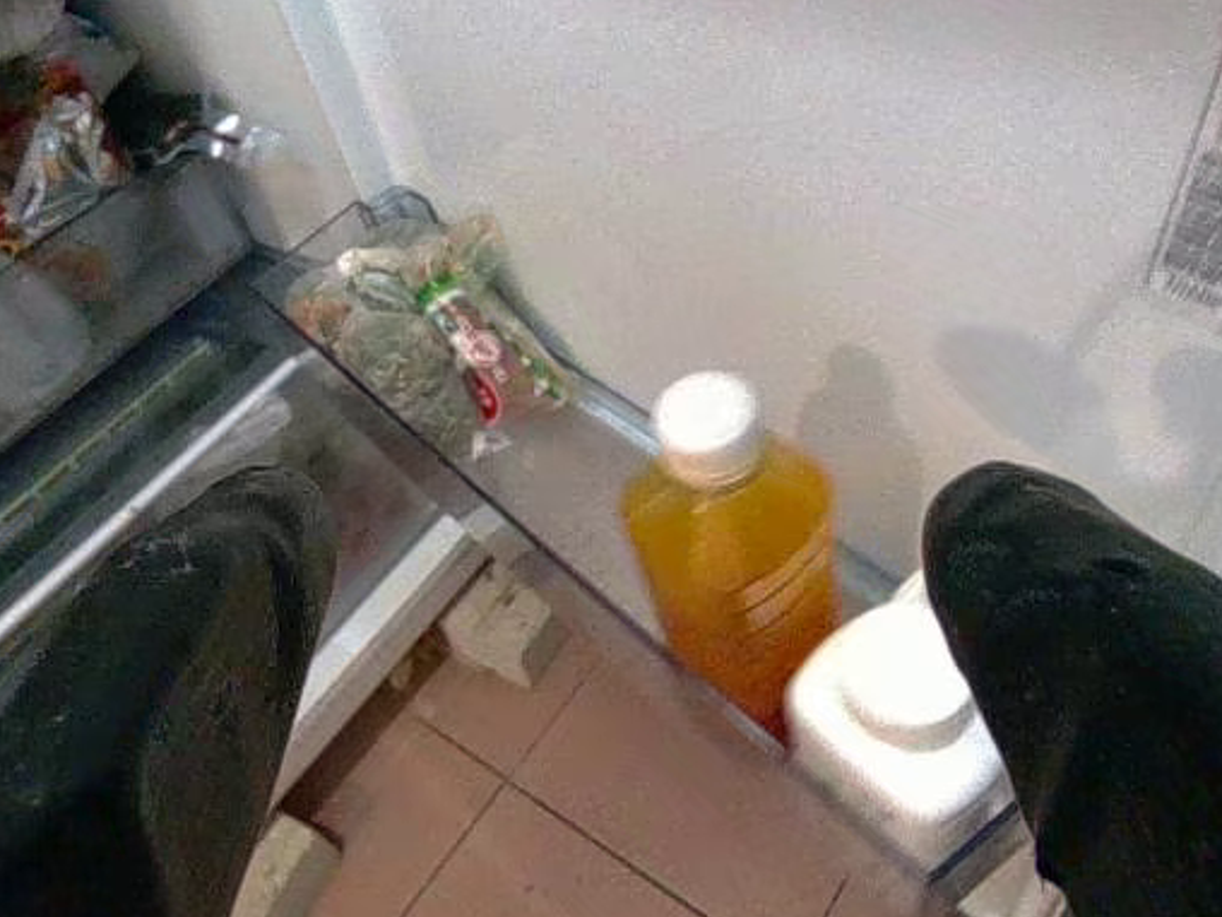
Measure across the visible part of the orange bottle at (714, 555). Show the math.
Actual size ~ 6.3 cm
Endpoints: (635, 562), (834, 545)
Size in the image = sqrt((834 - 635)**2 + (562 - 545)**2) = 200 px
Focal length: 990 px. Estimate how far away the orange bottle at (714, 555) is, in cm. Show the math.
Depth = focal length * actual size / size in the image = 990 * 6.3 / 200 = 31.2 cm
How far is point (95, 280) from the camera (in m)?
0.706
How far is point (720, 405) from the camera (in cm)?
27.7
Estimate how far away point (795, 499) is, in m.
0.296
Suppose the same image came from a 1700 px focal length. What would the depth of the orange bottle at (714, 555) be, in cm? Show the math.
Depth = focal length * actual size / size in the image = 1700 * 6.3 / 200 = 53.5 cm
